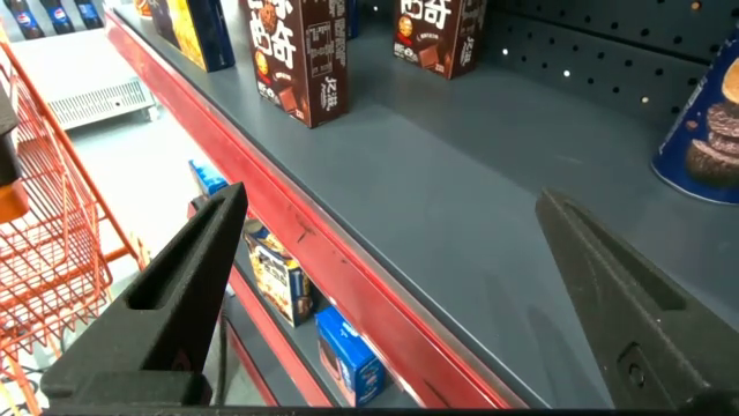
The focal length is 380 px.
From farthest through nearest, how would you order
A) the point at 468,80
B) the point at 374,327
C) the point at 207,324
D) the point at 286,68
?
the point at 468,80 > the point at 286,68 > the point at 374,327 > the point at 207,324

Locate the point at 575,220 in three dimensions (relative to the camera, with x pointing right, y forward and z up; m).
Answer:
(0.057, 0.104, -0.004)

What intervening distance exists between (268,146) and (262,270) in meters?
0.374

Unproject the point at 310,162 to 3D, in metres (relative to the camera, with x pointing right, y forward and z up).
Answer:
(-0.048, 0.308, 0.035)

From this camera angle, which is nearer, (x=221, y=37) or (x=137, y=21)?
(x=221, y=37)

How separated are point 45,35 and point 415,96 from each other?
1883 millimetres

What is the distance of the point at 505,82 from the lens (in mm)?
417

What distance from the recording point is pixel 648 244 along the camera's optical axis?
0.811 ft

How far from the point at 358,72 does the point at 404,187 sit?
207 mm

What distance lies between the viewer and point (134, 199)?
56.12 inches

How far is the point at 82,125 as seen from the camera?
1706 mm

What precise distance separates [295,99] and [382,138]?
0.288 feet

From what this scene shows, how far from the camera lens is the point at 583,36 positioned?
36.7 cm

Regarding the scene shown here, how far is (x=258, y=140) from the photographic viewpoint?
1.090 feet

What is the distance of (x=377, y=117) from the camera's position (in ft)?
1.189

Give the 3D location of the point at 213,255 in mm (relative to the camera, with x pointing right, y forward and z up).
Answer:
(-40, 96, -13)

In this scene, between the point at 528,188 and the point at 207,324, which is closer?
the point at 207,324

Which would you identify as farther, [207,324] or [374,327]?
[374,327]

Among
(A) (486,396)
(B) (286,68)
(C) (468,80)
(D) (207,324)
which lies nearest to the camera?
(D) (207,324)

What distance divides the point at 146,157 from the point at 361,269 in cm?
164.3

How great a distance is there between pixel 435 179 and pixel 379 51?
26.0cm

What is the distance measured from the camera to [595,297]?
0.303ft

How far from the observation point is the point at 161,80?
455mm
